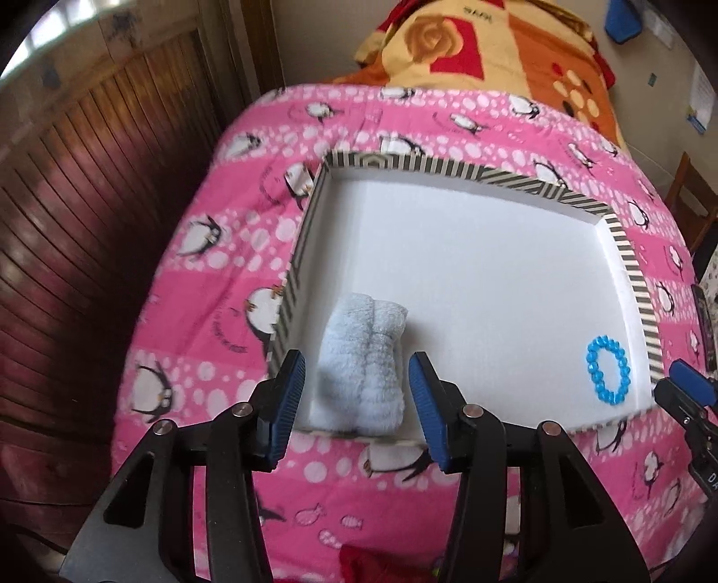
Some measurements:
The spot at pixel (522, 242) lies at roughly 219 millimeters from the camera.
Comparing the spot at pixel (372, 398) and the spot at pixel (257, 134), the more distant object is the spot at pixel (257, 134).
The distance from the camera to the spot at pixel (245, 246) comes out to 218 millimeters.
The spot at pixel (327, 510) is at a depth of 134 millimeters.
